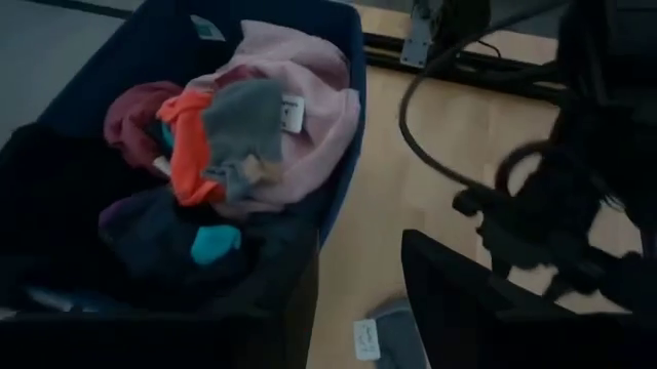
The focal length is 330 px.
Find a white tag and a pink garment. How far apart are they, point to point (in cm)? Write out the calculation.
White tag: pixel (293, 107), depth ≈ 32.4 cm
Pink garment: pixel (133, 109), depth ≈ 33.7 cm
Offset in the image plane ≈ 16.5 cm
Depth offset = 33.7 - 32.4 = 1.3 cm
Total distance = sqrt(offset in the image plane^2 + depth offset^2) = sqrt(16.5^2 + 1.3^2) = 16.6 cm
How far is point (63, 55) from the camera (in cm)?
158.2
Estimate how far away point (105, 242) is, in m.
0.305
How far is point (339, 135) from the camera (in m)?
0.303
